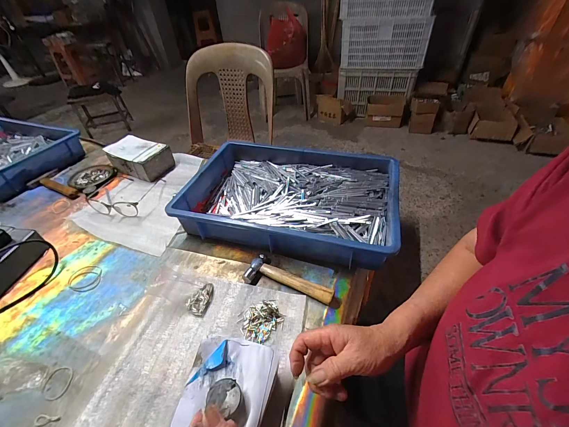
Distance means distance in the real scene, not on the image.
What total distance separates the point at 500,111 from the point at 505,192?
21.38 inches

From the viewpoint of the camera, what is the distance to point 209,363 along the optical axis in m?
0.33

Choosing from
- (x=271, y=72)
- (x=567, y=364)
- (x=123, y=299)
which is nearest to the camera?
(x=567, y=364)

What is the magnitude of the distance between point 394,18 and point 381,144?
644mm

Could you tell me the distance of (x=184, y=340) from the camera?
39.5 cm

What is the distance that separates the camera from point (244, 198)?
614 mm

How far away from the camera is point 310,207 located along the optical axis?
1.784ft

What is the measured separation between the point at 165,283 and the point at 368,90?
170.8cm

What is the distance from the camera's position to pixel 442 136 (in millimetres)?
1573

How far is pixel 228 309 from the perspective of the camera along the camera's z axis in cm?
43.3

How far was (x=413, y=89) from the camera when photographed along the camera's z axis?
1575 mm

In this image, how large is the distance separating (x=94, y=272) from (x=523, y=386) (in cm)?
60.8

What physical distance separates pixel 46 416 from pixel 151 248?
27.4 centimetres

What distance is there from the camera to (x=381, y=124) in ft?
5.57

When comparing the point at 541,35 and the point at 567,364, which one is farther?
the point at 541,35

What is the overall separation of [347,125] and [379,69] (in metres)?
0.38

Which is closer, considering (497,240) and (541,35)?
(497,240)

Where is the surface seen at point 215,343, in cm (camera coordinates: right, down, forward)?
(-9.0, 17.0, 34.7)

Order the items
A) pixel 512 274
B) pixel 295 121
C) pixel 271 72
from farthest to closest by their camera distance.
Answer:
pixel 295 121 → pixel 271 72 → pixel 512 274

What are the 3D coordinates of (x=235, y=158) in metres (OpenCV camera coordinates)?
(-0.129, -0.143, 0.694)

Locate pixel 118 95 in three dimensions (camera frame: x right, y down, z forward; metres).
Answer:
(-1.209, -0.855, 1.929)

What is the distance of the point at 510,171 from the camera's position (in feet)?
4.38
